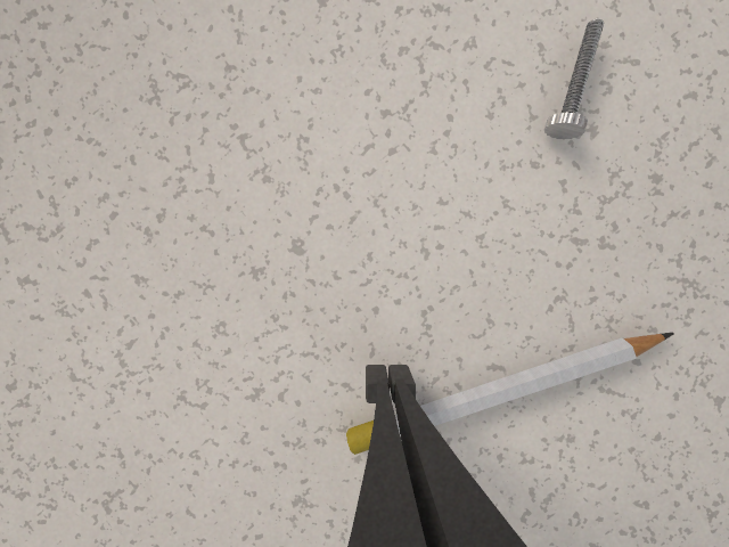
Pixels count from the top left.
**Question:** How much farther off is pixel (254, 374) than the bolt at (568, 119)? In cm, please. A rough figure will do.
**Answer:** ~2 cm

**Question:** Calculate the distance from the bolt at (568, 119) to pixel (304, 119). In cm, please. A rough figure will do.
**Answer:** ~10 cm

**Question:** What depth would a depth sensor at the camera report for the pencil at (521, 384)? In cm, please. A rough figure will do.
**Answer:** ~13 cm

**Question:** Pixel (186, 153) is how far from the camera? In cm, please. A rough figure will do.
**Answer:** ~14 cm

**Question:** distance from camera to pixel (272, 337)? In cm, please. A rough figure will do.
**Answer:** ~14 cm

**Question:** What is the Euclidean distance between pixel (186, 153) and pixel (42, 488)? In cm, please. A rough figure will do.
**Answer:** ~17 cm

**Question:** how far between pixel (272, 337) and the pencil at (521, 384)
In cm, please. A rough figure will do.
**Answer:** ~11 cm

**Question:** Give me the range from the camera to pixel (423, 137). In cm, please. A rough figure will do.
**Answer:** ~14 cm

